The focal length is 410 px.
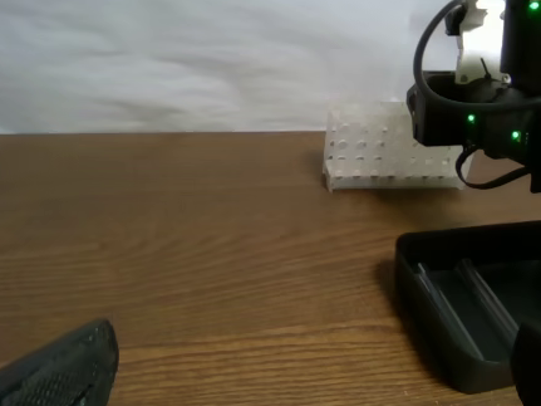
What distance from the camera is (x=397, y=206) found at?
466mm

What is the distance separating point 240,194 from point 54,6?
12.79 inches

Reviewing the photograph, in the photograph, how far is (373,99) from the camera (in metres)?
0.628

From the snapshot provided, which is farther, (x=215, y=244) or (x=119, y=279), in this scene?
(x=215, y=244)

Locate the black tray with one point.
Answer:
(534, 298)

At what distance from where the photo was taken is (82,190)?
0.480 m

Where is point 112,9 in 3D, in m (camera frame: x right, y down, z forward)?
(-0.197, -0.243, 0.526)

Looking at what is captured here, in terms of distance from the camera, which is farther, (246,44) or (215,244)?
(246,44)

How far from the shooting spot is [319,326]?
0.318 meters

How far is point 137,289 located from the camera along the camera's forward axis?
35.1cm

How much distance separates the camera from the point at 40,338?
0.309 meters

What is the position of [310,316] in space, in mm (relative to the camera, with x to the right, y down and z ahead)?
(33, 91, 327)

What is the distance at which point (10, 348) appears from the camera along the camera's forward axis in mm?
302

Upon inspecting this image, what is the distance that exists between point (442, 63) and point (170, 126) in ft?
1.407

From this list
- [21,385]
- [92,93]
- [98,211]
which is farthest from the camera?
[92,93]

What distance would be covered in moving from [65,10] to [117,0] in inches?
2.48

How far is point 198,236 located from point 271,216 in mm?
80

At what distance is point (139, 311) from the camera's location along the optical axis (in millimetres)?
331
